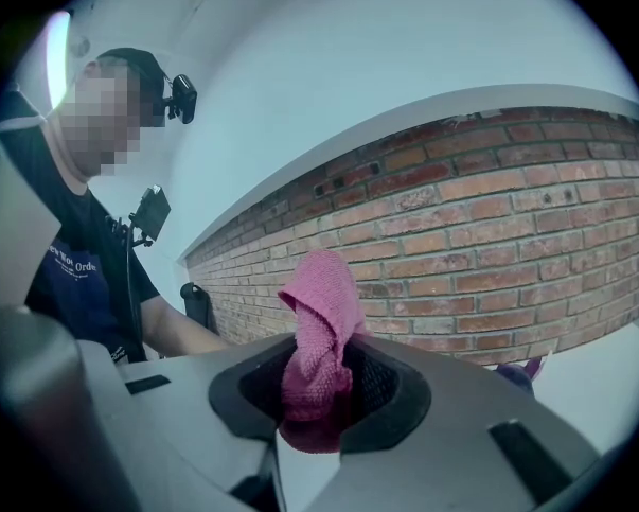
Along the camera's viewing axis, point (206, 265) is 135.1 centimeters out.
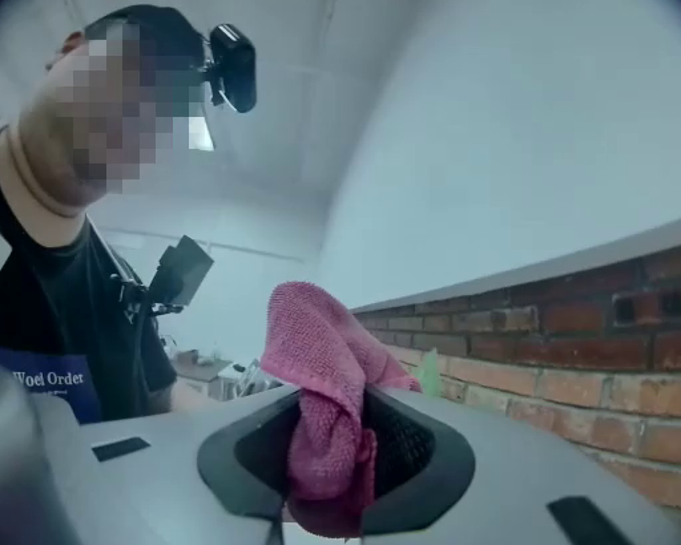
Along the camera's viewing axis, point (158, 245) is 225.1 centimeters out.
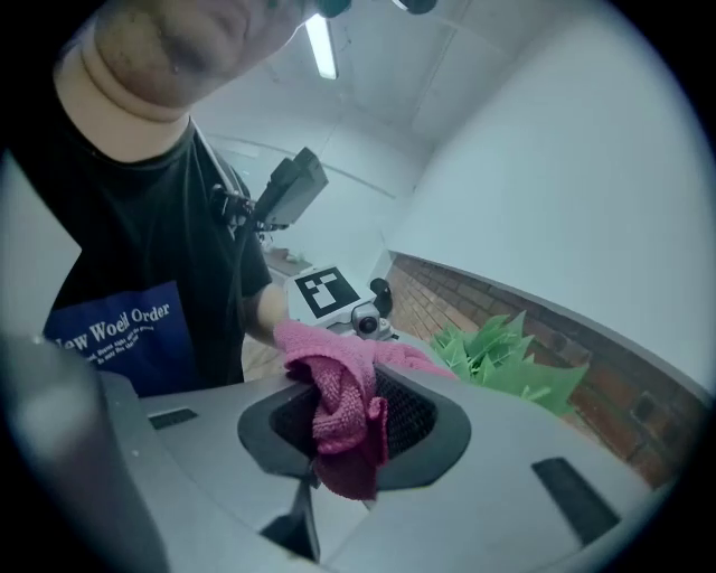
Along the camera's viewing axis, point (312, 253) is 258.6 centimeters out.
